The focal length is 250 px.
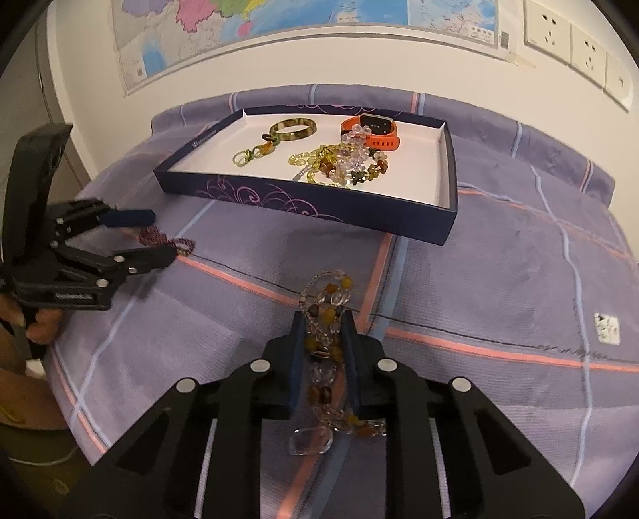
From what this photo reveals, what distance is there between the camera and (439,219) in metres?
0.141

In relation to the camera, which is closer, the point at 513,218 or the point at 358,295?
the point at 358,295

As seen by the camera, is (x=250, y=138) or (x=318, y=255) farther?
(x=250, y=138)

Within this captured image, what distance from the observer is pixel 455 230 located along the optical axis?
0.165 m

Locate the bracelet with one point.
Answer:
[184, 244]

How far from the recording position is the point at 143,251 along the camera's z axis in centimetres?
14.6

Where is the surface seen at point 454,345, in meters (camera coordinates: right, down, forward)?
(0.071, 0.047, 0.112)

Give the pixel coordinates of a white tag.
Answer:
(607, 327)

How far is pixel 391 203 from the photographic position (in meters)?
0.148

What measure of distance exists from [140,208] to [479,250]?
34.4 cm

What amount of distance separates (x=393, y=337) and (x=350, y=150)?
0.178m

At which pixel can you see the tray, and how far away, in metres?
(304, 204), 0.178 metres

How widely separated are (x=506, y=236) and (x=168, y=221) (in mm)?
302

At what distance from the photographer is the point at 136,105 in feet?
1.599

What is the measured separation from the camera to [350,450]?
86 mm

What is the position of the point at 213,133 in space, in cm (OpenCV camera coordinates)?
(-15.2, -17.6, 29.1)

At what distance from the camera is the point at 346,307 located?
13.5 cm

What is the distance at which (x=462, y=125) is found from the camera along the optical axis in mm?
282

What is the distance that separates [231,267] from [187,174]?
0.385 feet

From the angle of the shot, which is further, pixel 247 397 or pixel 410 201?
pixel 410 201
